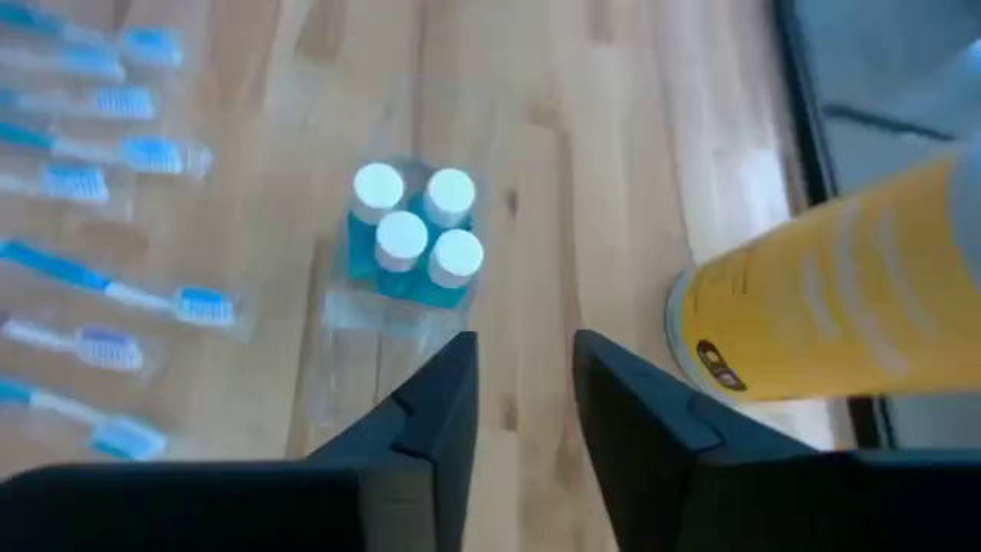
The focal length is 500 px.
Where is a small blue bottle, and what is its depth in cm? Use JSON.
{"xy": [454, 262], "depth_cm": 23.1}
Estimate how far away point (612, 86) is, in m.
0.409
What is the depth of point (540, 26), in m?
0.408
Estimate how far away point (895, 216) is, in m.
0.223
